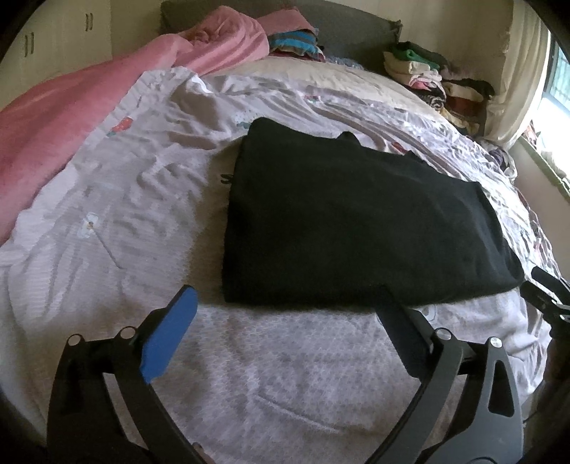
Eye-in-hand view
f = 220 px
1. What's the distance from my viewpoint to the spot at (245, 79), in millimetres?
Close to 514 mm.
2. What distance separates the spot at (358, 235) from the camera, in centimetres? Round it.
Depth: 18 cm.
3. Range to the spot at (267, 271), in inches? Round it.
Somewhere near 6 in.
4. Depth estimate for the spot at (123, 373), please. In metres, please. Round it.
That's 0.04 m.
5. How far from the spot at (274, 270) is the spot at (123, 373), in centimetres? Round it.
12 cm
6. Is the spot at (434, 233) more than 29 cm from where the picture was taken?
no
